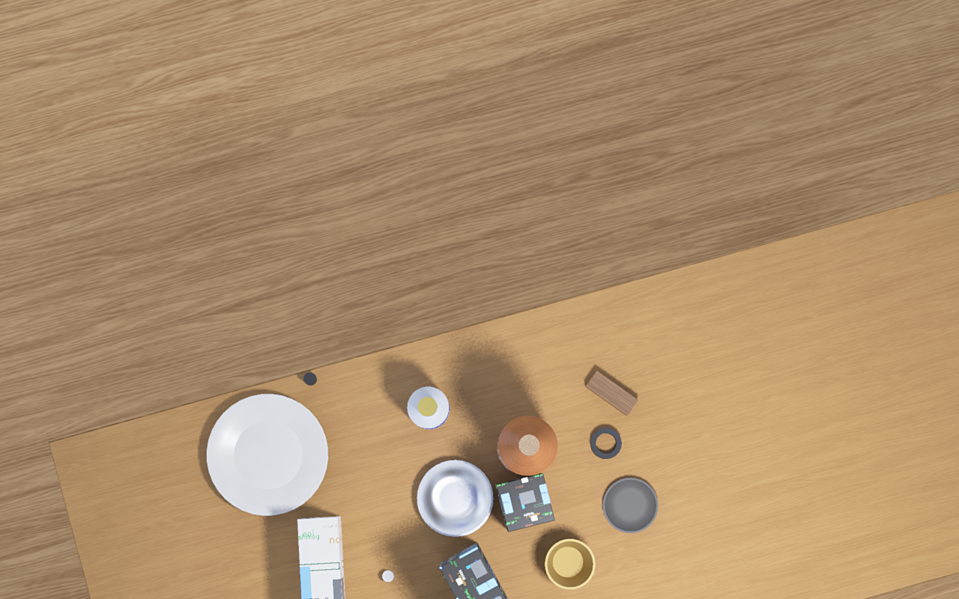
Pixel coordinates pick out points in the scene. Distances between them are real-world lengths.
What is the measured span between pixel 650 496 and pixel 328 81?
1374mm

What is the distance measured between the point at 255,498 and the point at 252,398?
6.12 inches

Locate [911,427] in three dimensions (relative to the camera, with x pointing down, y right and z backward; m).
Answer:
(0.202, 0.678, -3.855)

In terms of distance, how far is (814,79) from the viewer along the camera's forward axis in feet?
15.909

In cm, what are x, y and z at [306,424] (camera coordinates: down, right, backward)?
(19.6, -27.0, -384.1)

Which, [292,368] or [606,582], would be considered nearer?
[606,582]

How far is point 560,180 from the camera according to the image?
4.834m

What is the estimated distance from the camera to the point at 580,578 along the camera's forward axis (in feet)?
12.432

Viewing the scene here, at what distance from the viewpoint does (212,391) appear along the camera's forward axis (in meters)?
4.804

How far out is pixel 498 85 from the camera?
190.85 inches

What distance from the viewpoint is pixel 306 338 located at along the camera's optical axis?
4.812 m

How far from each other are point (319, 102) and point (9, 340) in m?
0.766

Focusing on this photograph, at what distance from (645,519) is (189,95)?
150.4 cm

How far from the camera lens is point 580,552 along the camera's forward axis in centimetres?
383.5

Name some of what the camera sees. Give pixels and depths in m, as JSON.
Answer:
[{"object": "bowl", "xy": [630, 505], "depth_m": 3.842}]

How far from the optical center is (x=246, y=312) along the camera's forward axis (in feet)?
15.799

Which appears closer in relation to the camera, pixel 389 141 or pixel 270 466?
pixel 270 466
